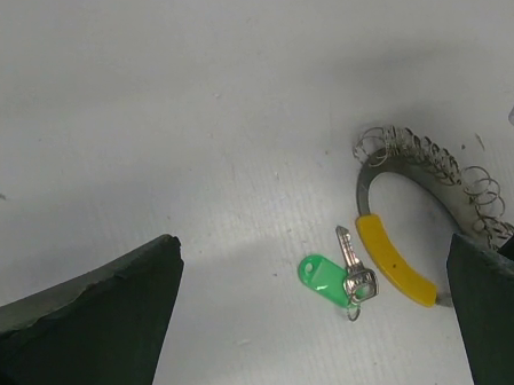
### Splitting the image down the middle and listing items per half, on which half's list, left or right, does the yellow segment not appear?
left

### From the camera's view, which side of the yellow segment, right or left, is nearer to the gripper?
left

